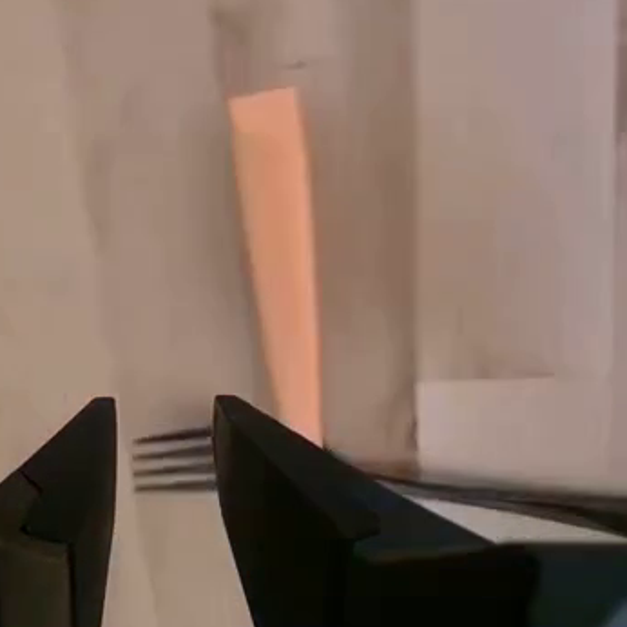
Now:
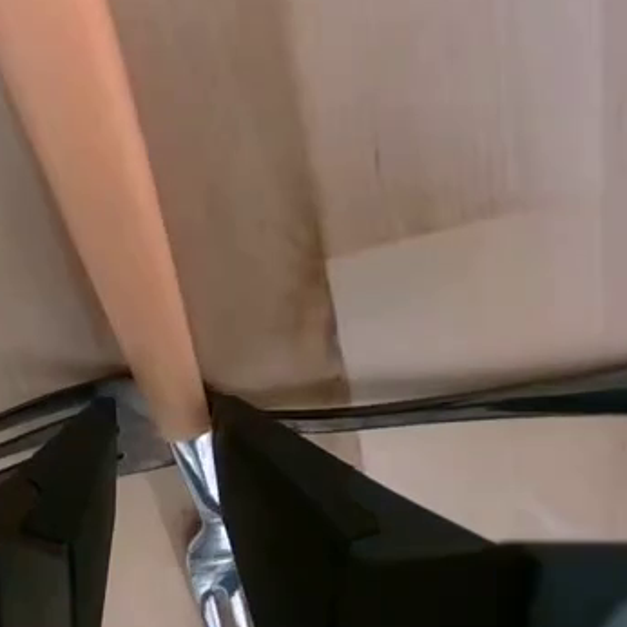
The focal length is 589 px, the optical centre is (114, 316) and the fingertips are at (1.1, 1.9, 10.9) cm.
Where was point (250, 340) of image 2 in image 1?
[359, 425]
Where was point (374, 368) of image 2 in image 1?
[440, 461]
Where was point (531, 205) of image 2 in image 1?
[558, 376]
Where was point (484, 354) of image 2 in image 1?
[518, 467]
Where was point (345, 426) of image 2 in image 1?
[409, 491]
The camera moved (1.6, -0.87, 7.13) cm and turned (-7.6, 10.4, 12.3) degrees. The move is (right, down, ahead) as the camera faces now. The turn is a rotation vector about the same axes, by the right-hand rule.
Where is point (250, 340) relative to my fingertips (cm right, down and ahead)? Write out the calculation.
Match in image 1: (359, 425)
Lens distortion: small
Without the rotation = (359, 425) rotated by (7.6, -10.4, -12.3) degrees = (248, 302)
Parallax in y = 302 - 340 = -38 px
Pixels from centre = 302 - 316 = -14 px
Depth = (focal length × move down - pixels from centre × move ahead) / parallax = (589 × (-0.87) - (-14) × 7.13) / (-38) = (-512.43 - (-99.82)) / (-38) = -412.61 / (-38) = 10.9 cm
Right of the camera = (x - centre x) × depth / focal length = (250 - 114) × 10.9 / 589 = 2.5 cm
Down from the camera = (y - centre y) × depth / focal length = (340 - 316) × 10.9 / 589 = 0.4 cm
From the fingertips = (right, down, depth) - fingertips = (2.5, 0.4, 10.9) - (1.1, 1.9, 10.9) = (1.4, -1.5, 0.0) cm
Between the fingers? maybe
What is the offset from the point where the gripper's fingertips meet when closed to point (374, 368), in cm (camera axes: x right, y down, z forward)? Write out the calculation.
Match in image 1: (440, 461)
Lens distortion: small
Without the rotation = (440, 461) rotated by (7.6, -10.4, -12.3) degrees = (321, 318)
Parallax in x = 321 - 374 = -53 px
Pixels from centre = 321 - 114 = 207 px
Depth = (focal length × move right - pixels from centre × move ahead) / parallax = (589 × 1.6 - 207 × 7.13) / (-53) = (942.4 - 1475.91) / (-53) = -533.51 / (-53) = 10.1 cm
Right of the camera = (x - centre x) × depth / focal length = (374 - 114) × 10.1 / 589 = 4.5 cm
Down from the camera = (y - centre y) × depth / focal length = (368 - 316) × 10.1 / 589 = 0.9 cm
From the fingertips = (right, down, depth) - fingertips = (4.5, 0.9, 10.1) - (1.1, 1.9, 10.9) = (3.4, -1.0, -0.8) cm
Between the fingers? maybe
